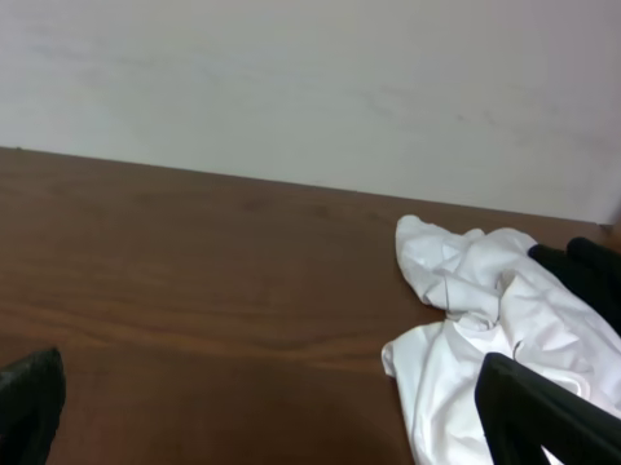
**Question:** I want to know how far the surface at (96,206) is from the camera.
**Answer:** 46.4 cm

**Question:** Tell which is farther away: the surface at (479,23) or the surface at (414,301).
**Answer:** the surface at (479,23)

**Question:** Is the surface at (313,342) nearer the camera than the surface at (193,25), or is it the reverse?
**Answer:** the surface at (313,342)

**Question:** Kindly provide the distance between the surface at (313,342) and the surface at (96,206).
**Answer:** 30.2 cm

**Question:** How much distance separates the camera from the surface at (215,114)?
**Answer:** 55.8 cm

**Question:** Please verify whether the lens is less than 120 cm from the surface at (589,261). Write 1 for yes and 0 for no.
**Answer:** 1

